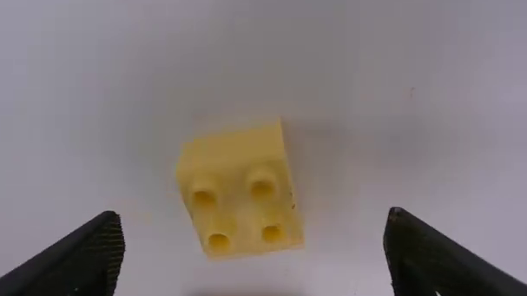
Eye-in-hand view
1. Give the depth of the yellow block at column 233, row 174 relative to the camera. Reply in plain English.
The camera sees the yellow block at column 233, row 174 at a depth of 3.6 inches.
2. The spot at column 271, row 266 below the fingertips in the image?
Yes.
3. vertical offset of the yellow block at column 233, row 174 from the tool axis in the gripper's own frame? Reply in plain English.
The end-effector-frame vertical offset from the gripper line to the yellow block at column 233, row 174 comes out to 0.7 inches up.
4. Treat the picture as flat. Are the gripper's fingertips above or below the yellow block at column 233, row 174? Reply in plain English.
The gripper's fingertips appear below the yellow block at column 233, row 174 in the picture.
